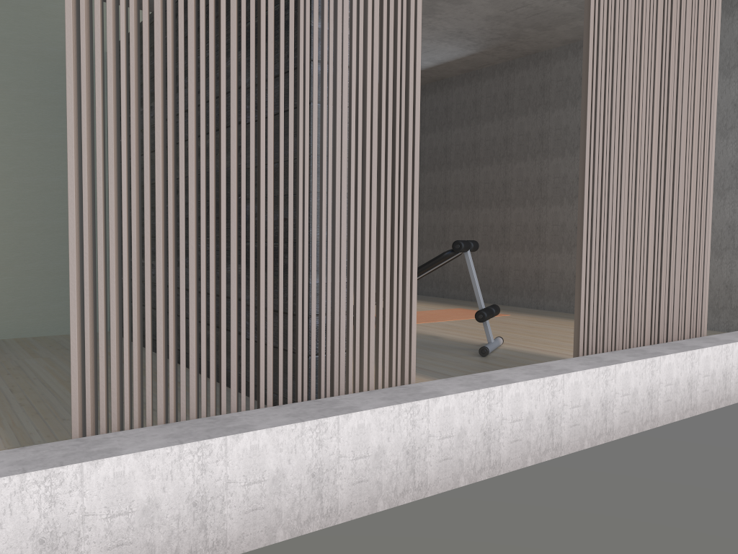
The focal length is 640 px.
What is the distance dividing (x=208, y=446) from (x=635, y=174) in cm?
232

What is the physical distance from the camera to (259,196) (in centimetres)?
184

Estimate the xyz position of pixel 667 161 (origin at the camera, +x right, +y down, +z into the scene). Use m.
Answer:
(1.44, -0.55, 3.09)

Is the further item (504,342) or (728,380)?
(504,342)

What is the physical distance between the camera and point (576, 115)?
6506 millimetres

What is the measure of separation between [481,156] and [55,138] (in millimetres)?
4659

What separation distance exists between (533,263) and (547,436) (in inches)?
191

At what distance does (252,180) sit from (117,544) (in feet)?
3.21

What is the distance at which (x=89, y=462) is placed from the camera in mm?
1394

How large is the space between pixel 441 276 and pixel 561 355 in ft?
13.2

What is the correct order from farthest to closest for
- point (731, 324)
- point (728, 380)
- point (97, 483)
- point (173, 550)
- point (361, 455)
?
point (731, 324) > point (728, 380) > point (361, 455) > point (173, 550) > point (97, 483)

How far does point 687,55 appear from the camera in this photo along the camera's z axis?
3150 millimetres

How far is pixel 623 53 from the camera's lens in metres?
2.83

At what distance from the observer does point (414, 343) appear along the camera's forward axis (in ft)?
7.22

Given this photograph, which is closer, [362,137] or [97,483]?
[97,483]

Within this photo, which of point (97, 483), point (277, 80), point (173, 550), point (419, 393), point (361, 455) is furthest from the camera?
point (277, 80)

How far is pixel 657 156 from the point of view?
120 inches

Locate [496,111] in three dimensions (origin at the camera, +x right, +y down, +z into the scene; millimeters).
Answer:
(1469, -1910, 7379)

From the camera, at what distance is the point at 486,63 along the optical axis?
7.34 metres

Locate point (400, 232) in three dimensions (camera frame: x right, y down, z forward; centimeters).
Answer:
(10, -15, 214)

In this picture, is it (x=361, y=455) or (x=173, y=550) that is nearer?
(x=173, y=550)

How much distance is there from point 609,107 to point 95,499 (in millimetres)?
2480

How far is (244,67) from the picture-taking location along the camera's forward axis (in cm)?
178
